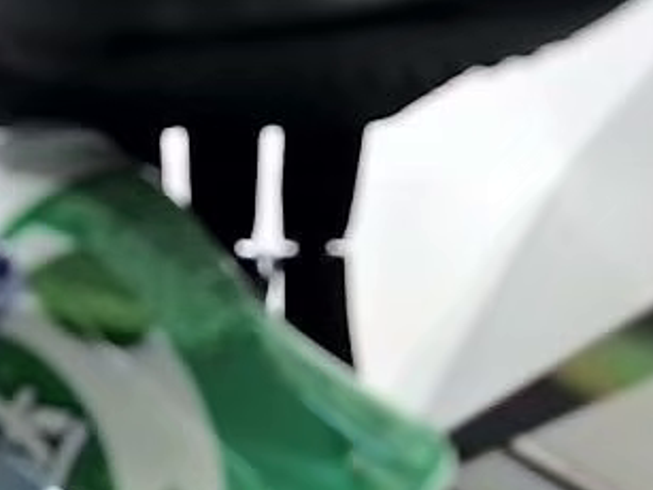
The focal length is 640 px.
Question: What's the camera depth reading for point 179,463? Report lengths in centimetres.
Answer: 8.0 cm

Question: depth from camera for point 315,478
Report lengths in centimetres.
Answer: 8.1 cm

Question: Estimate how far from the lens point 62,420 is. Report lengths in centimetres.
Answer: 7.9 cm

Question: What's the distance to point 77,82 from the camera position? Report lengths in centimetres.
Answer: 6.3 cm

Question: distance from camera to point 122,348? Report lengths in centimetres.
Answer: 8.1 cm

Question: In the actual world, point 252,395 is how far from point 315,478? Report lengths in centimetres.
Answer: 1.3 cm

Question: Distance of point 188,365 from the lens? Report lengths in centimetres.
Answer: 8.3 cm

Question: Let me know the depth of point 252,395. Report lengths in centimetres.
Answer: 8.4 cm

